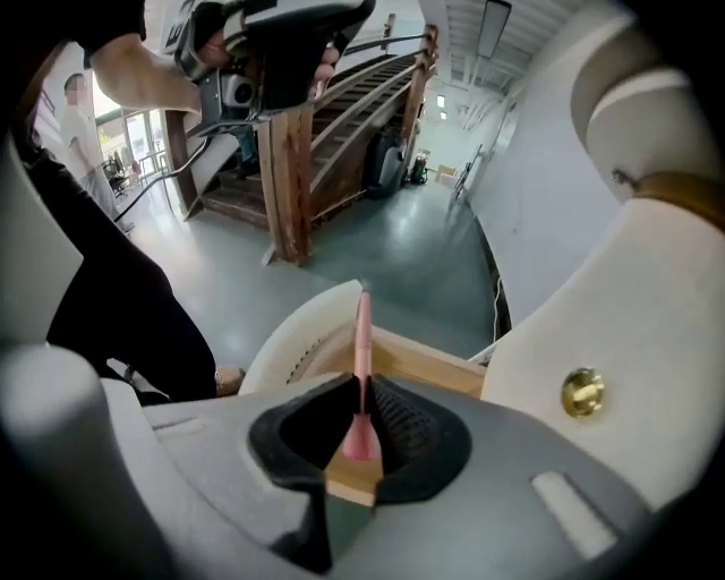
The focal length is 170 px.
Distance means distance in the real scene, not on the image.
Point (503, 180) and point (472, 171) sit about 201.8 centimeters from each other.
From the viewpoint of this photo, point (503, 180) is 145.3 centimeters away.
Point (364, 129) sits 112.0 centimeters from the camera.
Seen from the camera, of point (509, 237) and point (403, 209) the further one is point (403, 209).
The segment joining point (364, 129) and point (509, 237) has a length of 149.8 centimeters.
By my estimate, point (472, 171) is 286.5 centimeters from the camera.
In this photo, of point (475, 304) and point (293, 256), the more distant one is point (475, 304).
